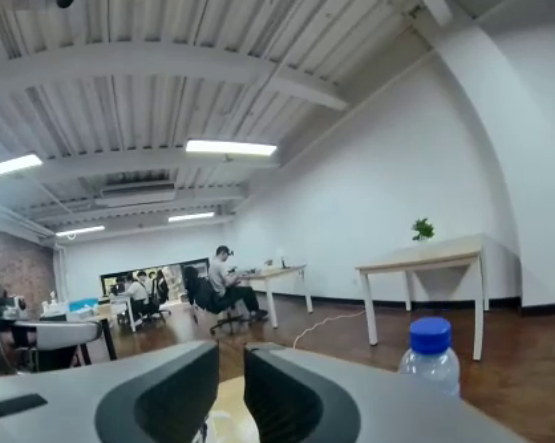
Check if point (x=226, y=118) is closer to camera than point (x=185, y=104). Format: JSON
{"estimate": false}
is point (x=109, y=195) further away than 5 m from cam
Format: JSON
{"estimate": false}
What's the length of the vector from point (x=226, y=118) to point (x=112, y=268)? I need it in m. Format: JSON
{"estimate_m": 4.24}
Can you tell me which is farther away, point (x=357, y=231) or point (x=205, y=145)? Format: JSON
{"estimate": "point (x=357, y=231)"}
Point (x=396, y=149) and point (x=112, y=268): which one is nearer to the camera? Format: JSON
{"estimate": "point (x=396, y=149)"}
